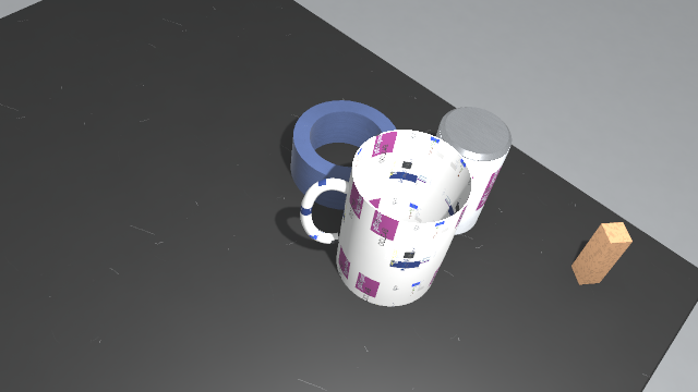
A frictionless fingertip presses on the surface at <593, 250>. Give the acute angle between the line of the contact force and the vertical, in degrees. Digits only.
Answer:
90
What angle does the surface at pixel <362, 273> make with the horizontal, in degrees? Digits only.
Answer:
89
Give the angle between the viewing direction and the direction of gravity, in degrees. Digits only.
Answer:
39
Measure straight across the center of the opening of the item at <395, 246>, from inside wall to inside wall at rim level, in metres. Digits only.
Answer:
0.097
